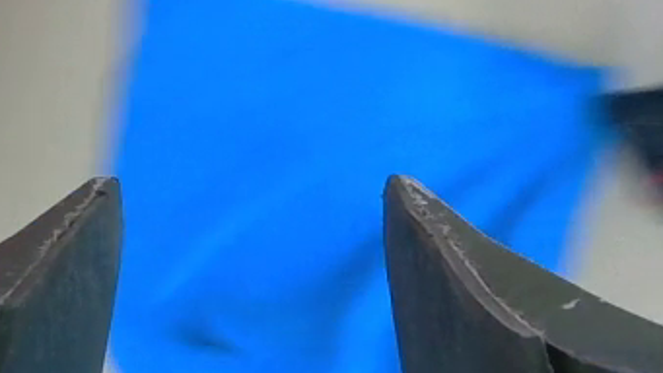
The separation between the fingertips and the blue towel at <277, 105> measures 0.220 m.
